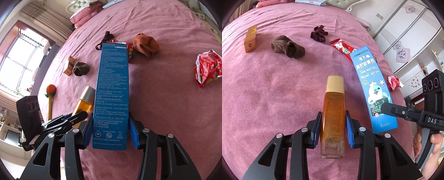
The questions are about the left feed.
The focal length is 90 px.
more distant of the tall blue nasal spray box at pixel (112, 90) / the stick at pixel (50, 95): stick
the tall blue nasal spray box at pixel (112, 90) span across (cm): 4.4
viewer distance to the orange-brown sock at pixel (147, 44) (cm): 13.2
